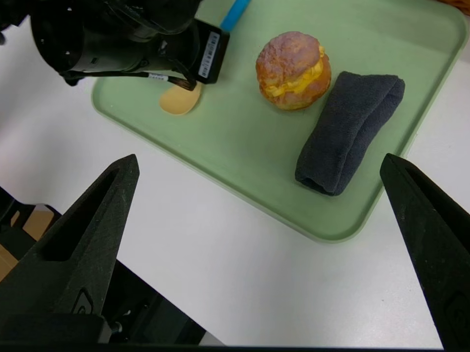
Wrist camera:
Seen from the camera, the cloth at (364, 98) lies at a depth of 28.7 centimetres.
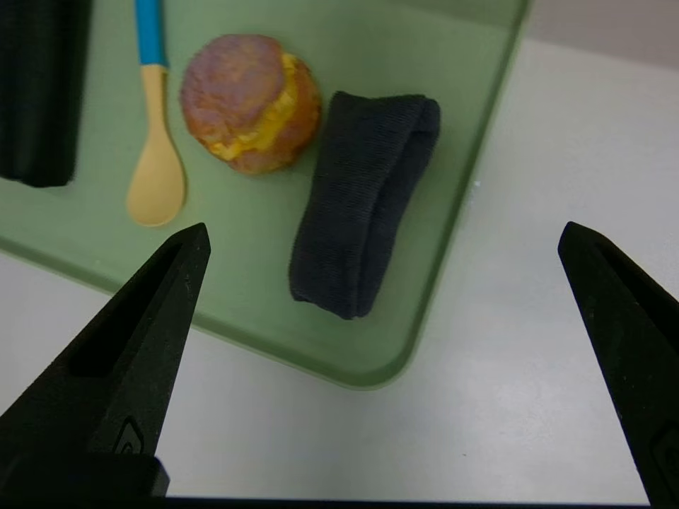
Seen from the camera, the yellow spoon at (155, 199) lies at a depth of 30.3 centimetres.
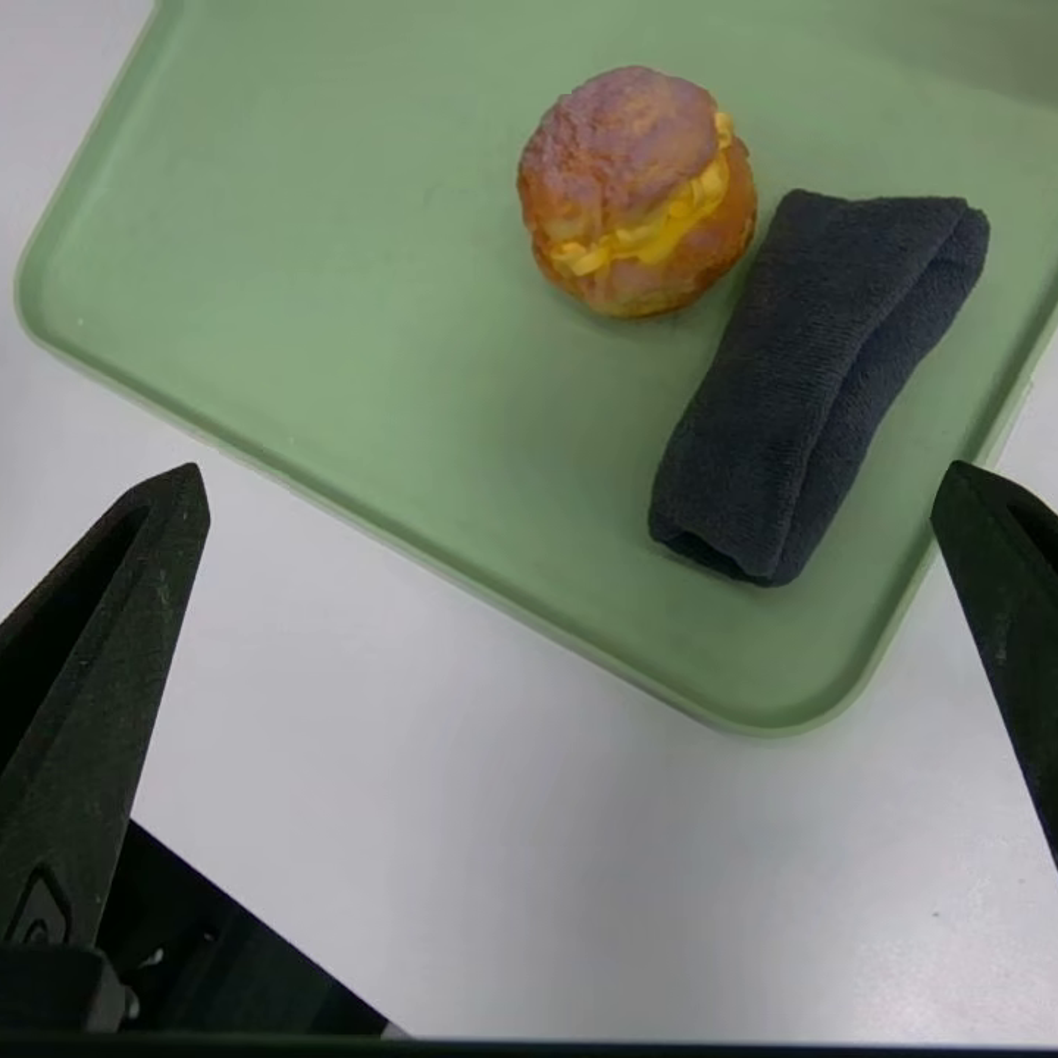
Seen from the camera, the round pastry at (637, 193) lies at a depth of 28.8 centimetres.
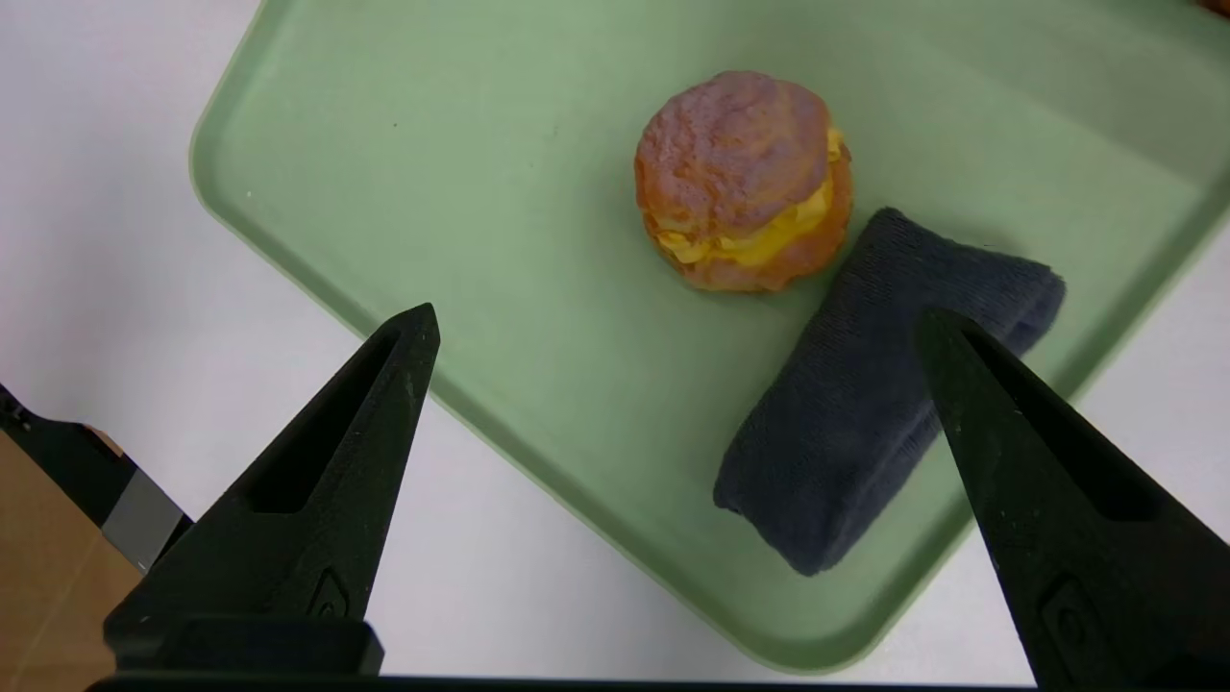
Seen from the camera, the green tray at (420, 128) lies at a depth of 28.6 centimetres.
